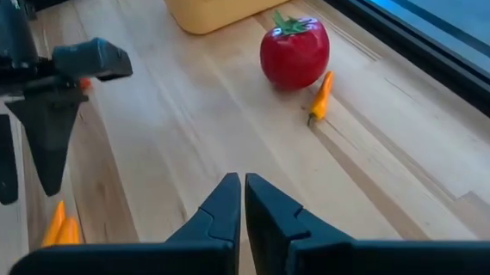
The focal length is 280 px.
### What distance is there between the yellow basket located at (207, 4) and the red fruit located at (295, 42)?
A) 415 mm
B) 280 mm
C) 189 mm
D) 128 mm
D

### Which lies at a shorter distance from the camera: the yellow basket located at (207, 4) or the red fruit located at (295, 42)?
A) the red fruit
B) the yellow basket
A

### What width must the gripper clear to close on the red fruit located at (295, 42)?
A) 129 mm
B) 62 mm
B

